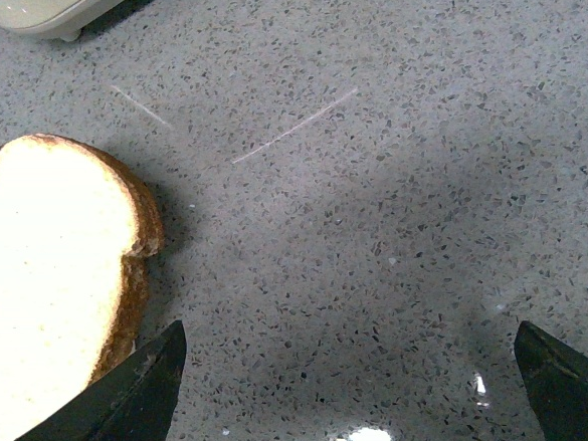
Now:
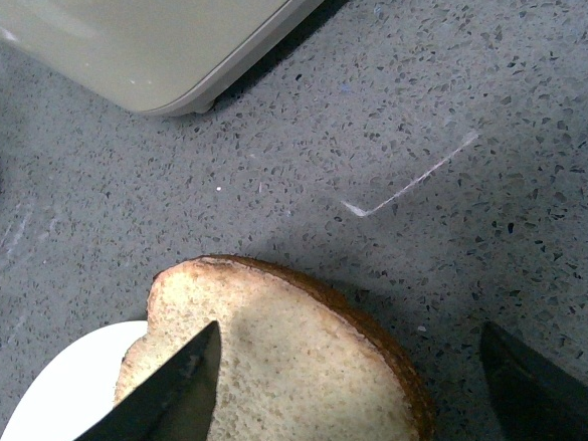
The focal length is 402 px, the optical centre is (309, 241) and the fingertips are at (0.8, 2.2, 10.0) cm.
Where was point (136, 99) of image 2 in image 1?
[9, 18]
